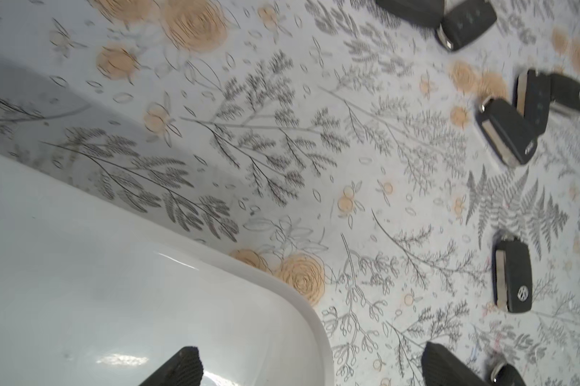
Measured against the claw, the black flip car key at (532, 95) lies right.
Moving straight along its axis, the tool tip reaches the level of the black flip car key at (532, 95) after 212 mm.
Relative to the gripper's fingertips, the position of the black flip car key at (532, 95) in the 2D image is higher.
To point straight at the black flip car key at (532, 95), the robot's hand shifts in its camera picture up.
